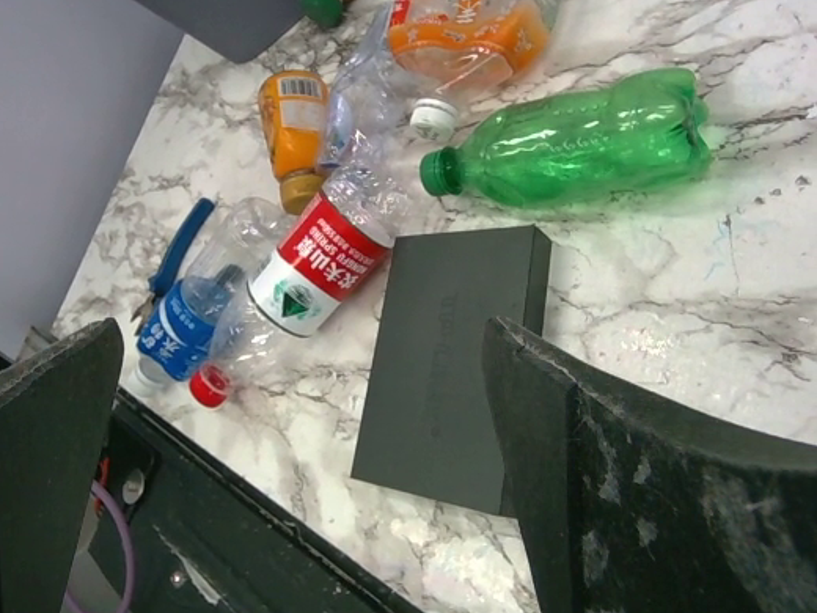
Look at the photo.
If the frame stays fixed, which way must the picture move to put the green bottle at <574, 145> in the centre, right or left?
left
Panning a tight window horizontally from the red cap at <211, 387> toward the green bottle at <574, 145>: is that a pan to the right or left?
right
To set a cup down right next to the blue-capped bottle at <176, 337>, which side of the image should it go on, right or left?
left
If this scene were split into depth-ordered layers for compositing, would the layer for the blue-capped bottle at <176, 337> sit above the layer for the green bottle at <574, 145>?
no
If someone denied that the blue-capped bottle at <176, 337> is nearer the camera than the green bottle at <574, 145>, would they be wrong or right?
right
Hand placement for shoving the red cap at <211, 387> away from the gripper: right or left side of it, from the camera's view?
right
